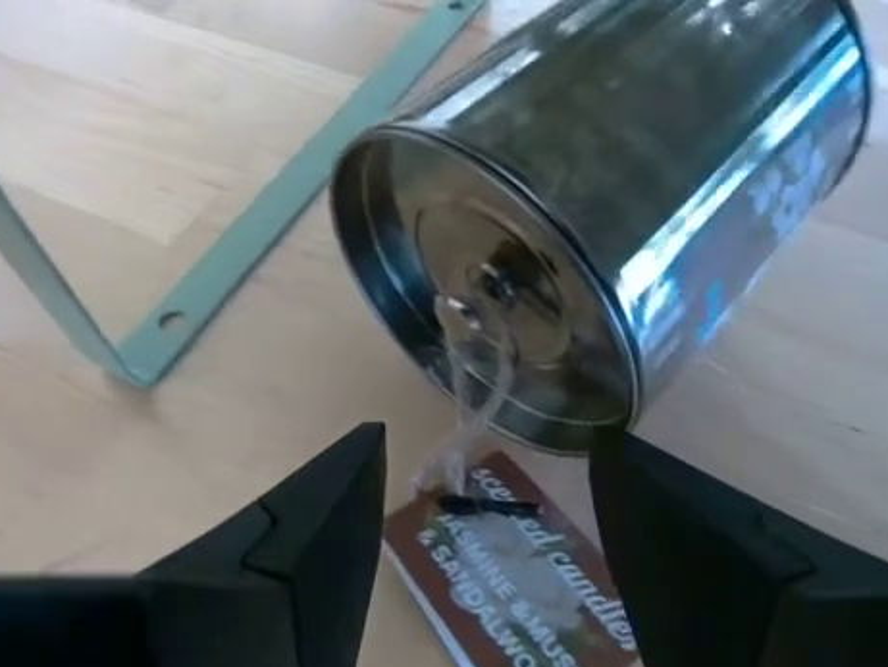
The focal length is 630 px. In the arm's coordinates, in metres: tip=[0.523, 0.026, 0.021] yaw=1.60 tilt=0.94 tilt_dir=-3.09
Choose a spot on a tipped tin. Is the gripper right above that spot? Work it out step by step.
Tipped tin: pixel (613, 214)
Going straight down, the gripper lands at: (488, 512)
Gap right in the image ≈ 0.018 m
Gap up in the image ≈ 0.024 m
Image right, in the arm's axes = (cos(yaw), sin(yaw)) = (cos(1.60), sin(1.60)) = (-0.029, 1.000)
Image up, in the arm's axes = (-sin(yaw), cos(yaw)) = (-1.000, -0.029)
Move = gap right × image right + gap up × image up = 0.018 × (-0.029, 1.000) + 0.024 × (-1.000, -0.029) = (-0.025, 0.017) m
Goal = tip + move = (0.523, 0.026) + (-0.025, 0.017) = (0.498, 0.043) m
Length of the move = √((-0.025)² + 0.017²) = 0.030 m
Lined up (within 0.02 m)? 0.030 ≥ 0.02, so no
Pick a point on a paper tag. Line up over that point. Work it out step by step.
Paper tag: pixel (507, 581)
Going straight down, the gripper lands at: (488, 512)
Gap right in the image ≈ 0.004 m
Gap up in the image ≈ -0.014 m
Image right, in the arm's axes = (cos(yaw), sin(yaw)) = (cos(1.60), sin(1.60)) = (-0.029, 1.000)
Image up, in the arm's axes = (-sin(yaw), cos(yaw)) = (-1.000, -0.029)
Move = gap right × image right + gap up × image up = 0.004 × (-0.029, 1.000) + (-0.014) × (-1.000, -0.029) = (0.014, 0.004) m
Goal = tip + move = (0.523, 0.026) + (0.014, 0.004) = (0.537, 0.030) m
Length of the move = √(0.014² + 0.004²) = 0.015 m
Lined up to begin with (within 0.02 m)? 0.015 < 0.02, so yes
